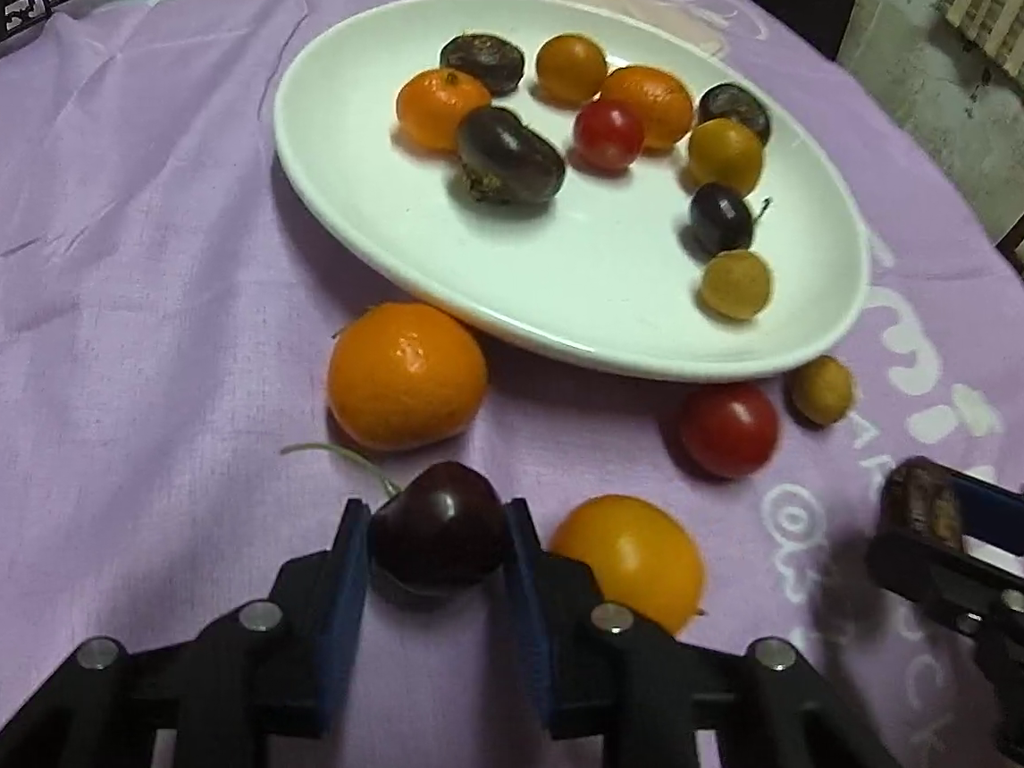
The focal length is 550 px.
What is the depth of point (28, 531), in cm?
12.0
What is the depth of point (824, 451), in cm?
15.9
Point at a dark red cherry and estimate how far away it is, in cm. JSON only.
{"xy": [438, 535], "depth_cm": 10.4}
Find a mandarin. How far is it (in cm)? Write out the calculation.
Position in the image: (407, 378)
Opposite edges: (326, 377), (488, 377)
Size in the image = 488 - 326 = 162 px
True size ≈ 3.9 cm
Depth = focal length * true size / size in the image = 550 * 3.9 / 162 = 13.2 cm
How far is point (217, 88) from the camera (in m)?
0.237
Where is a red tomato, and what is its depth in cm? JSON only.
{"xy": [728, 429], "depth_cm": 13.4}
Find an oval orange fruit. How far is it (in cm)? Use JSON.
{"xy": [629, 562], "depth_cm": 10.9}
